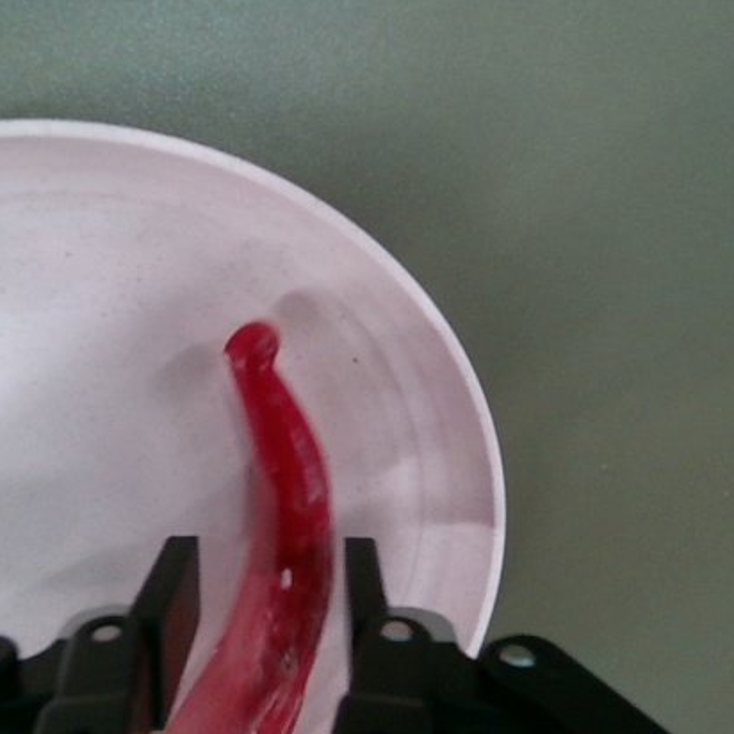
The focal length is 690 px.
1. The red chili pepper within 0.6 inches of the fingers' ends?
No
